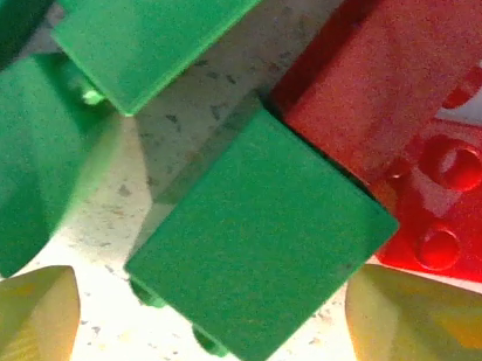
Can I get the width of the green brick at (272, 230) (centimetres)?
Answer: 3.8
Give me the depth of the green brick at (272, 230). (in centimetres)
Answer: 7.9
